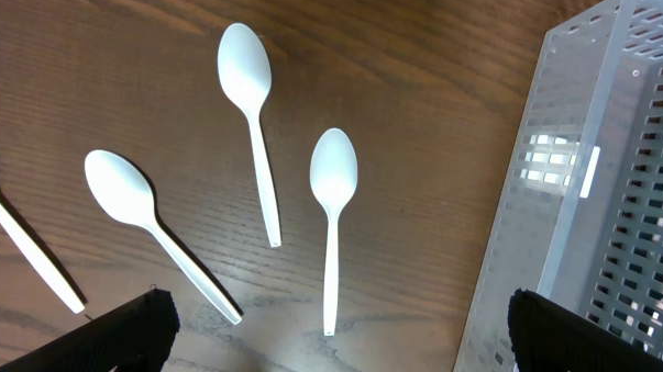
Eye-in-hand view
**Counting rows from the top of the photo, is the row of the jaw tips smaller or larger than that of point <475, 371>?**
The row number is smaller for the jaw tips.

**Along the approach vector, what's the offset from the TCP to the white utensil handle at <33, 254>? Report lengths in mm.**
The white utensil handle at <33, 254> lies ahead of the gripper tips, along the gripper axis, by 140 millimeters.

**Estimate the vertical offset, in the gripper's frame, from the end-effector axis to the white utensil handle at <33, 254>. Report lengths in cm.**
The gripper's vertical error to the white utensil handle at <33, 254>, expressed in its own frame, is 8.9 centimeters down.

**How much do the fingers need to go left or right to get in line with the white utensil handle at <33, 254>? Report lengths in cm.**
Taken left-right from the claw, the white utensil handle at <33, 254> is located 22.4 centimeters left.

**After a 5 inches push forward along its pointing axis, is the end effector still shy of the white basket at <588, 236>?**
yep

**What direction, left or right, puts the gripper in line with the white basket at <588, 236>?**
With respect to the fingers, the white basket at <588, 236> is located on the right.

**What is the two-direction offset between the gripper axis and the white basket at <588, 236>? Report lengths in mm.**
The sideways and vertical offset from the gripper's axis to the white basket at <588, 236> is 224 millimeters right and 108 millimeters down.

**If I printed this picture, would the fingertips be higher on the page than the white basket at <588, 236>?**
Nope.

